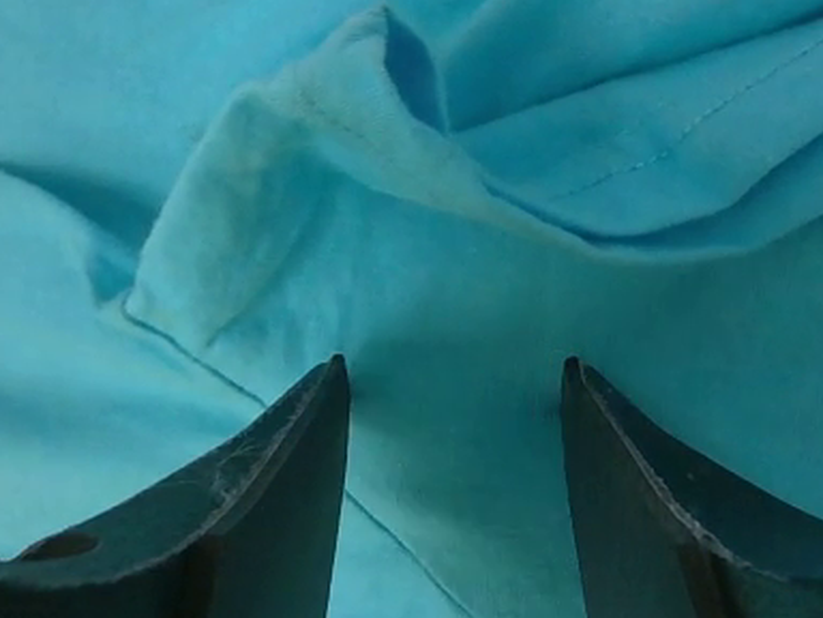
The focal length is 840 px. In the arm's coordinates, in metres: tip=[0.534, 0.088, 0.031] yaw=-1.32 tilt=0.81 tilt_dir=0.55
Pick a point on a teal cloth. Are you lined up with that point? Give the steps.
Teal cloth: at (206, 74)
Where the gripper would land if lowered straight down: (459, 379)
Offset right in the image ~ -0.055 m
Offset up in the image ~ 0.059 m
Image right, in the arm's axes = (cos(yaw), sin(yaw)) = (cos(-1.32), sin(-1.32)) = (0.248, -0.969)
Image up, in the arm's axes = (-sin(yaw), cos(yaw)) = (0.969, 0.248)
Move = offset right * image right + offset up * image up = -0.055 * (0.248, -0.969) + 0.059 * (0.969, 0.248) = (0.044, 0.068) m
Goal = tip + move = (0.534, 0.088) + (0.044, 0.068) = (0.578, 0.156) m
Distance to move = sqrt(0.044**2 + 0.068**2) = 0.081 m
Lined up (within 0.02 m)? 0.081 >= 0.02, so no
